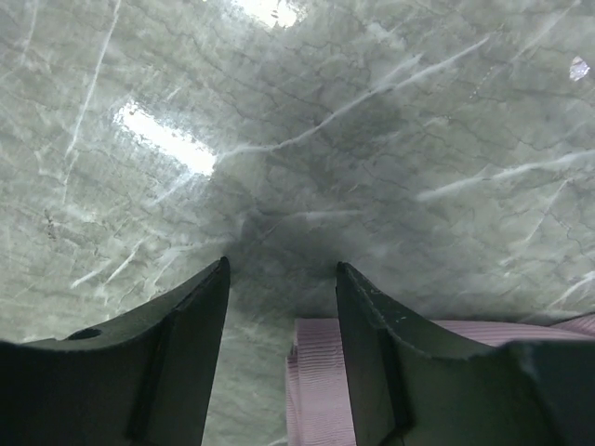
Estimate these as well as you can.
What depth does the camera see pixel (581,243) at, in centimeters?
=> 14.7
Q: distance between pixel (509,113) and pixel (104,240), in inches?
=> 6.3
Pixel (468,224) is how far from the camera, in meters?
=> 0.144
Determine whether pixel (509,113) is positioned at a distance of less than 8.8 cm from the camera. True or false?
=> false
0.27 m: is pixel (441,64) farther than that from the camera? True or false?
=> false
